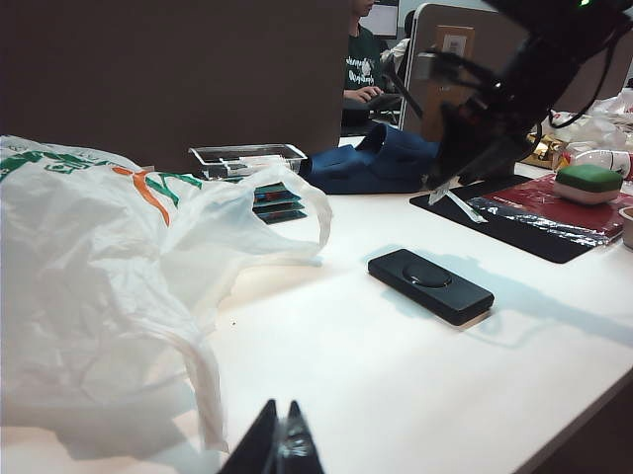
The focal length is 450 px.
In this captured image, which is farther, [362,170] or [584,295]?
[362,170]

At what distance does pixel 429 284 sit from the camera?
20.15 inches

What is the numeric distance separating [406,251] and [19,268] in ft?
1.392

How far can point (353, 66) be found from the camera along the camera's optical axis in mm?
2015

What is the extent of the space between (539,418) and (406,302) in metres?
0.180

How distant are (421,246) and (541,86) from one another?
0.294 metres

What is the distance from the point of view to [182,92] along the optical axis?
75.4cm

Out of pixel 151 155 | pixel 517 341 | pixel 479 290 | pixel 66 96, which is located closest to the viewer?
pixel 517 341

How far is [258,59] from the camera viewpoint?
2.661ft

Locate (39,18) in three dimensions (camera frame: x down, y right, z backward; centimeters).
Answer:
(-29.6, -38.3, -60.1)

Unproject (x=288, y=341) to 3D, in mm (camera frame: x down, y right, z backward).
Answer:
(100, -35, -434)

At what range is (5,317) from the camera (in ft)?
1.041

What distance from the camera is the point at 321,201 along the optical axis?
546mm

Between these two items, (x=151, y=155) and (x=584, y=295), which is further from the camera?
(x=151, y=155)

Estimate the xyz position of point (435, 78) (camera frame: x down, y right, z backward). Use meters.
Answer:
(-0.158, 0.109, -0.445)

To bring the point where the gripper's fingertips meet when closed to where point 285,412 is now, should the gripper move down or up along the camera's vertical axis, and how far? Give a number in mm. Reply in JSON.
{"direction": "down", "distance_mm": 100}

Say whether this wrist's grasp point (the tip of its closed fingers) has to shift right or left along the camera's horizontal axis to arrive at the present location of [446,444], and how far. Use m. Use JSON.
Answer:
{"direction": "right", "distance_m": 0.100}

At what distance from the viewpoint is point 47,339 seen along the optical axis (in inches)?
12.33

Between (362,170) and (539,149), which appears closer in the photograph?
(362,170)

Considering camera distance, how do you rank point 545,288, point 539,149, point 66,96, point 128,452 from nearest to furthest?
point 128,452 < point 545,288 < point 66,96 < point 539,149

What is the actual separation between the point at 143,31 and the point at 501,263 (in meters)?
0.627

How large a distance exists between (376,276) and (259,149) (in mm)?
352

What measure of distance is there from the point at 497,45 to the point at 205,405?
116.0 centimetres

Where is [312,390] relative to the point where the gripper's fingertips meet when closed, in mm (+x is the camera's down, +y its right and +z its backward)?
(90, -2, -281)

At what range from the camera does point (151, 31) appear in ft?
2.265

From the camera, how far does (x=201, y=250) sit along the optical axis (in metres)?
0.538

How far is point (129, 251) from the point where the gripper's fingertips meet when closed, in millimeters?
254
